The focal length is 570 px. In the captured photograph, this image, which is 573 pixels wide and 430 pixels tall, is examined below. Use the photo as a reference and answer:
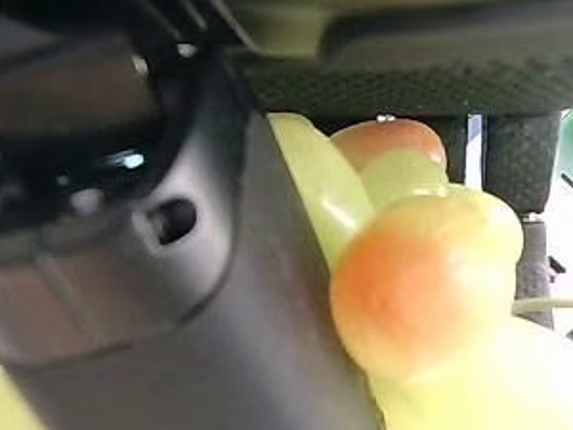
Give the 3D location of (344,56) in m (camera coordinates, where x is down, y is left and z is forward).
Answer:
(-0.016, -0.006, 0.059)

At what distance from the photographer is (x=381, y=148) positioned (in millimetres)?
102

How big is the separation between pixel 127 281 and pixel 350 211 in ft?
0.103

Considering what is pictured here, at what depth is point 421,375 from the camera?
0.212 ft

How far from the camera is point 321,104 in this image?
0.087m

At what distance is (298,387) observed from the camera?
6.5 cm

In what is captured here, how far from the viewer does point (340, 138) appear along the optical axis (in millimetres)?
106

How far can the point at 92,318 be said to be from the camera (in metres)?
0.056

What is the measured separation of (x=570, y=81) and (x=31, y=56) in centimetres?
6.4

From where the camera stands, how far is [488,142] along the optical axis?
12.0 cm

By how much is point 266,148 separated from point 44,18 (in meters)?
0.023

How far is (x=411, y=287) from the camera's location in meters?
0.061

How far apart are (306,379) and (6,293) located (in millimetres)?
31

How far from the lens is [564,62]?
68mm

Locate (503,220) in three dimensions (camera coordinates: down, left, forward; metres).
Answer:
(0.000, -0.026, 0.065)

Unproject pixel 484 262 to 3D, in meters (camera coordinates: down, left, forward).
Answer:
(0.005, -0.022, 0.061)
